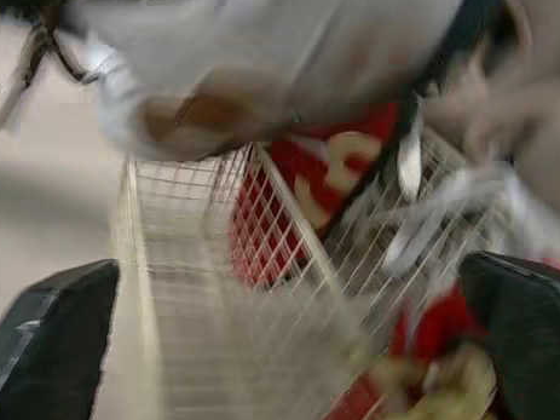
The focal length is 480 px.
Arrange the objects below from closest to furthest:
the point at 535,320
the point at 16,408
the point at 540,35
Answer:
the point at 16,408 < the point at 535,320 < the point at 540,35

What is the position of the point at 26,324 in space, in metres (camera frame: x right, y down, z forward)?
(-0.035, 0.016, 0.063)

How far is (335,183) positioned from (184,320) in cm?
14.2

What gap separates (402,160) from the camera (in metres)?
0.243

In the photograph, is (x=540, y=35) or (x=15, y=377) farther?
(x=540, y=35)

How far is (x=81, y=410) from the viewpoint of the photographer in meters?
0.075

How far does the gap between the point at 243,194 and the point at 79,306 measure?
20.2 cm

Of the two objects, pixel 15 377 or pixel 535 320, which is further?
pixel 535 320

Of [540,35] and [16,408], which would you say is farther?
[540,35]

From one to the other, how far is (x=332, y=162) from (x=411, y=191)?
0.140 feet

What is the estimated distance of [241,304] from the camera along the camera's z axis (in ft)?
1.121

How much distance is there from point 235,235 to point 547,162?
17.1cm

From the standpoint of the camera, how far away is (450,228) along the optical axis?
209 millimetres

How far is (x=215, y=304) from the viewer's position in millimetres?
332

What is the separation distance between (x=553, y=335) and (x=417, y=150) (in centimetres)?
17.6

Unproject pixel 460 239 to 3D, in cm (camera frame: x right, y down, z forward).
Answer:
(7.7, 1.3, 20.8)

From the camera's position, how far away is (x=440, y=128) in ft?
0.744

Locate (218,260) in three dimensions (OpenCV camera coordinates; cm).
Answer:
(-4.8, 3.9, 35.9)

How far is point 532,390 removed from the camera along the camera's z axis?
0.258 ft

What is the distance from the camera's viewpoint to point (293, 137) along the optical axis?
233mm

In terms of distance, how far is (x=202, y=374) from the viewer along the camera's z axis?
28.2 centimetres

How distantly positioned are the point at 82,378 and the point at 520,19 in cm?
20.0

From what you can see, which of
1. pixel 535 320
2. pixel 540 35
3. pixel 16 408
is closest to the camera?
pixel 16 408
